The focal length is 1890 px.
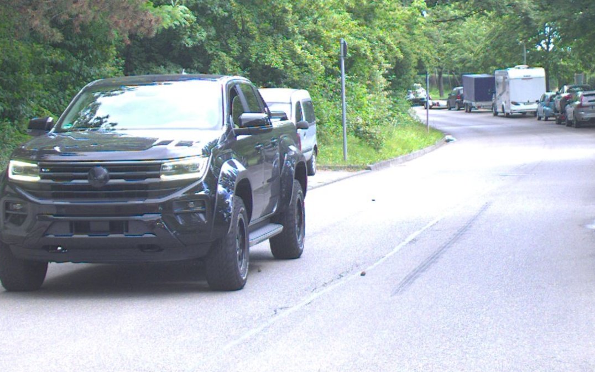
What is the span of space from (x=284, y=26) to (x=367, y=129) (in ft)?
20.5

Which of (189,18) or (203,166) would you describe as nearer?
(203,166)

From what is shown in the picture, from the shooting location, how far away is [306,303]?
47.8 ft

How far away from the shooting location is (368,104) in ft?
163

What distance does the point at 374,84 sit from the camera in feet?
158

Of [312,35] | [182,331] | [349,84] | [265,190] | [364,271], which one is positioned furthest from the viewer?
[349,84]

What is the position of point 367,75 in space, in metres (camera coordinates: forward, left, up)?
(53.46, -1.97, 3.11)

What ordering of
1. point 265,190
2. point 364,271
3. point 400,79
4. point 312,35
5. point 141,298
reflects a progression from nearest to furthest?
point 141,298 → point 265,190 → point 364,271 → point 312,35 → point 400,79

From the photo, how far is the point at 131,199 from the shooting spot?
1527cm

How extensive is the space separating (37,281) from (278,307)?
2.53 m

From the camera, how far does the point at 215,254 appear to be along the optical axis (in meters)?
15.4

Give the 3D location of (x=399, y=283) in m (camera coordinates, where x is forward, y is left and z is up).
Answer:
(16.01, -0.86, -0.82)

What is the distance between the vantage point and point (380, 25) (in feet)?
149

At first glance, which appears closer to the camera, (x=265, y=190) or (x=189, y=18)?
(x=265, y=190)

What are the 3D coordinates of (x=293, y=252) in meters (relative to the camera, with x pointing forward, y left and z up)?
(18.97, 0.04, -0.66)

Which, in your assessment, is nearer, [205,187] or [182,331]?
[182,331]

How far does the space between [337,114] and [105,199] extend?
31832 millimetres

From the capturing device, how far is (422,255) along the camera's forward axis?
1897 centimetres

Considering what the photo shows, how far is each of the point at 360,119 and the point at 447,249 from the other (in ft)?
78.3

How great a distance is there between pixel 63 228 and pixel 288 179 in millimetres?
2881

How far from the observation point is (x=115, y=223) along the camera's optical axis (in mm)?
15324

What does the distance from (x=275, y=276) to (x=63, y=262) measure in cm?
198

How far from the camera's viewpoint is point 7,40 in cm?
3384
